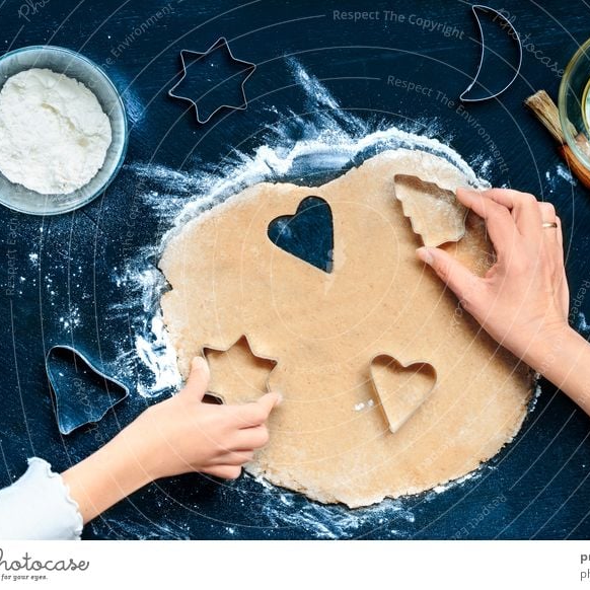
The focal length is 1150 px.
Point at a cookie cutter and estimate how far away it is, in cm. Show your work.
Location: (201, 57)
Edges: (178, 99), (234, 57)
Apparent size = √((234 − 178)² + (99 − 57)²) = 70 px
Real size ≈ 5.9 cm
Distance = focal length × real size / apparent size = 1150 × 5.9 / 70 = 96.9 cm
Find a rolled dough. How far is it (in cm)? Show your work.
Location: (349, 336)
Edges: (218, 208), (476, 466)
Apparent size = √((476 − 218)² + (466 − 208)²) = 365 px
Real size ≈ 30.5 cm
Distance = focal length × real size / apparent size = 1150 × 30.5 / 365 = 96.1 cm
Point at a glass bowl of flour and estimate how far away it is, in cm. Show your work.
Location: (43, 131)
Edges: (4, 56), (81, 206)
Apparent size = √((81 − 4)² + (206 − 56)²) = 169 px
Real size ≈ 13.9 cm
Distance = focal length × real size / apparent size = 1150 × 13.9 / 169 = 94.6 cm
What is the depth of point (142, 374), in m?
0.965
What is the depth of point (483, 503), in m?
0.974
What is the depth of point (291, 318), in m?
0.958
